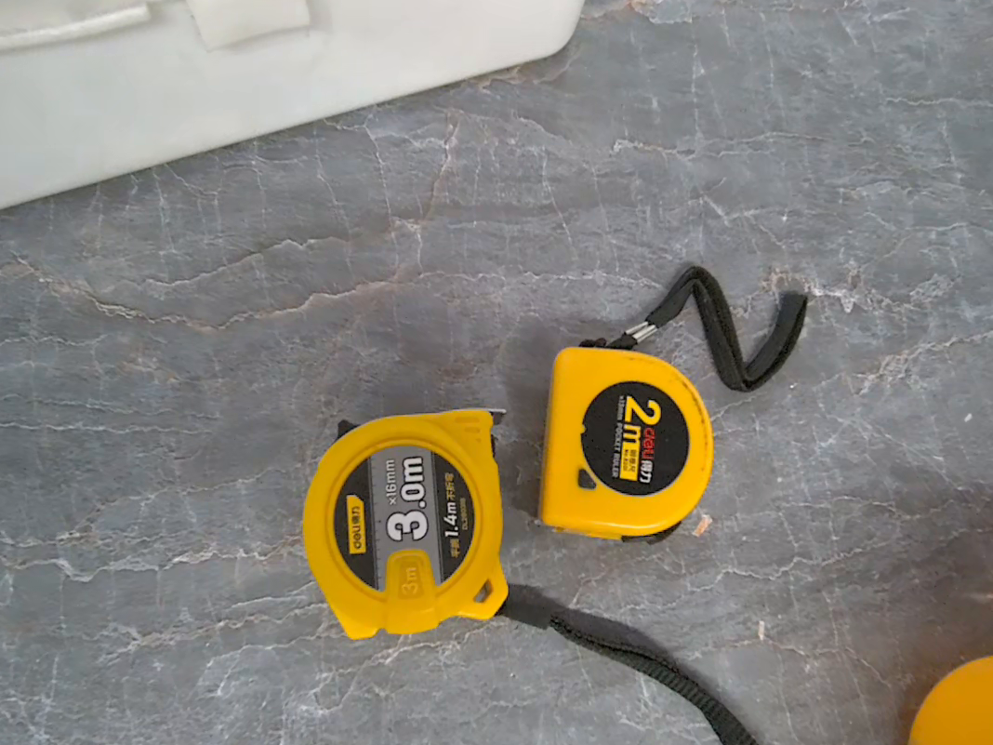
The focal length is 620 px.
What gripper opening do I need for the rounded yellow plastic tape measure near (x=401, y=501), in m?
Best guess: 0.056 metres.
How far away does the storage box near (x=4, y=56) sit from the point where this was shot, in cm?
Somewhere near 16.0 centimetres.
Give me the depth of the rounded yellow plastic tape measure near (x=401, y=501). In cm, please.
18.0 centimetres or so.
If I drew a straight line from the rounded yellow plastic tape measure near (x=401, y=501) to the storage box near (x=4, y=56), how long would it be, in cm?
14.8 centimetres
